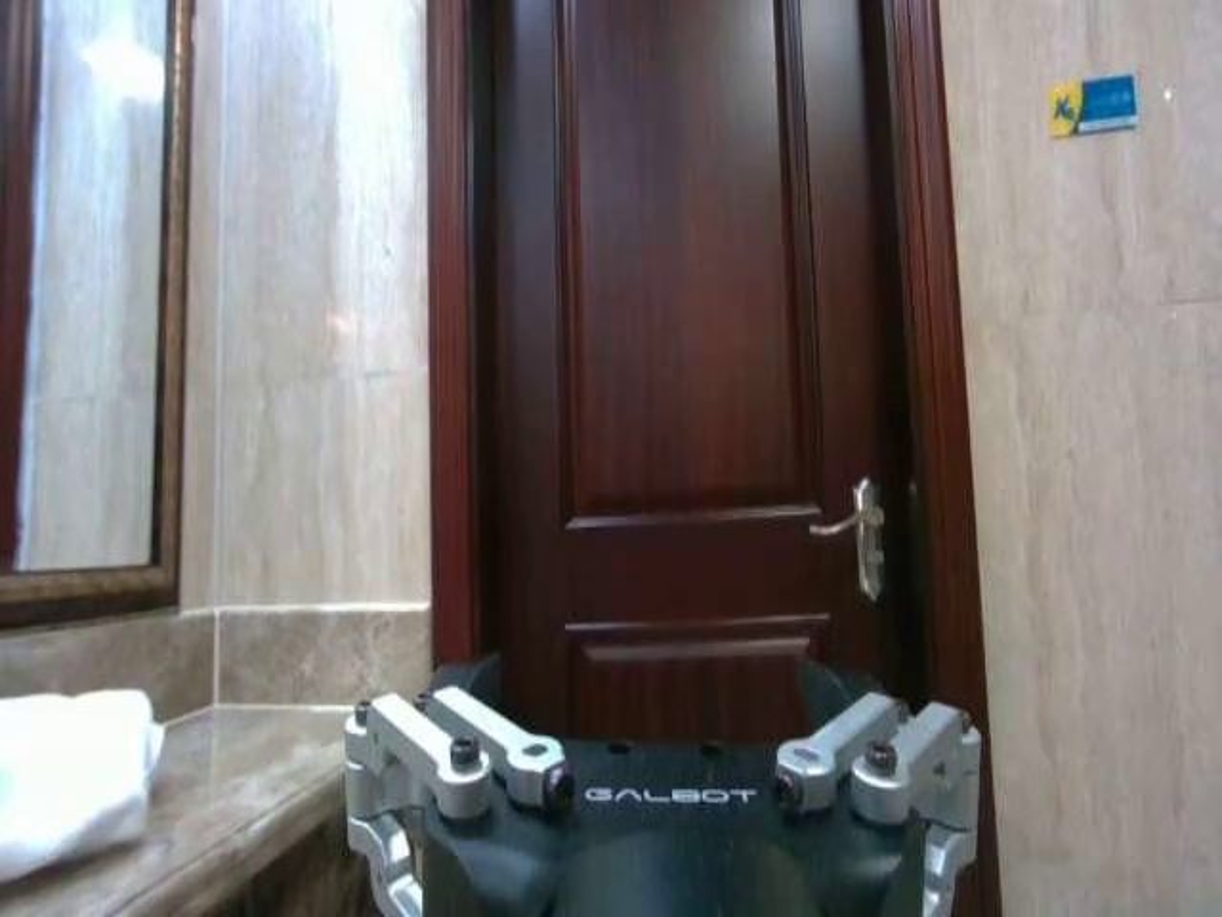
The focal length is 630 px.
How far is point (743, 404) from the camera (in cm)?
105.0
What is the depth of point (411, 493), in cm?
101.0
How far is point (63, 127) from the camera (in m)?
1.115
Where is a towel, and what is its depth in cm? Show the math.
Location: (69, 780)
Edges: (82, 694), (82, 858)
Size in pixels = 858 - 694 = 164 px
Real size ≈ 14.1 cm
Distance = focal length · real size / size in pixels = 630 · 14.1 / 164 = 54.2 cm
